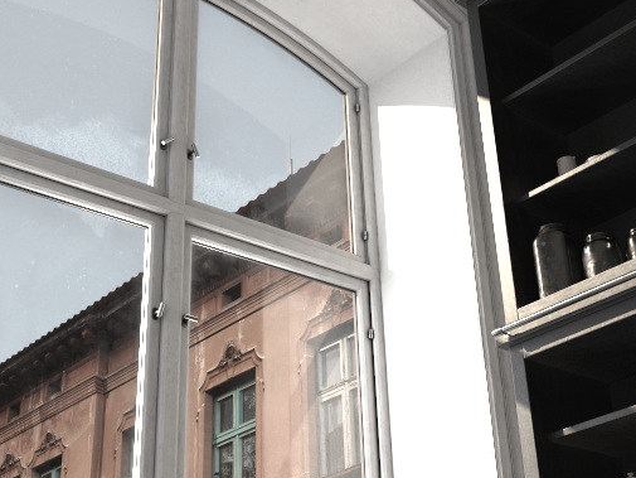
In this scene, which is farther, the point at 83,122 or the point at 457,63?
the point at 457,63

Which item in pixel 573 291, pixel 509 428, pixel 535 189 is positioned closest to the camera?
pixel 573 291

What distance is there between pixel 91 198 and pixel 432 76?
4.77 ft

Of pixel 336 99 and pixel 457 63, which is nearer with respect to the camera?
pixel 457 63

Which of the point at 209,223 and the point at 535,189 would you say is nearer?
the point at 535,189

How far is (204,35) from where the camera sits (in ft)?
13.5

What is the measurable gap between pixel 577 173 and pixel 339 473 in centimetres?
129

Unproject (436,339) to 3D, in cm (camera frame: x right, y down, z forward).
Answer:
(41, 34, 385)

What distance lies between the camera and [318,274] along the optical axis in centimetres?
402

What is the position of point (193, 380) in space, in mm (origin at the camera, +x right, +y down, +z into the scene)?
(-385, 435, 3518)

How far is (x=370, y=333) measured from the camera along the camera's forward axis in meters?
4.06

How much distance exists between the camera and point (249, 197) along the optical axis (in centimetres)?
396

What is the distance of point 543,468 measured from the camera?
3.03 meters

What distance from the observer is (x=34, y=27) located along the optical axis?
143 inches

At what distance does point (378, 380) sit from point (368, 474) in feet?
1.10

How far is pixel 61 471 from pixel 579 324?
1.47m

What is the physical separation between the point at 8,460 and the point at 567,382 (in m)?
1.56

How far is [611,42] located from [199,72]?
4.93 feet

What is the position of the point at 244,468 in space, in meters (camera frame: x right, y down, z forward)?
(-0.22, 0.71, 3.53)

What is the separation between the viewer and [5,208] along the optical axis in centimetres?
331

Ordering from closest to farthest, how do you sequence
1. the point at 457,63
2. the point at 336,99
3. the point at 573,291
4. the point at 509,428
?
the point at 573,291
the point at 509,428
the point at 457,63
the point at 336,99

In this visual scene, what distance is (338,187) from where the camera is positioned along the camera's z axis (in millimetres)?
4288

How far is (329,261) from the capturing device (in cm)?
403
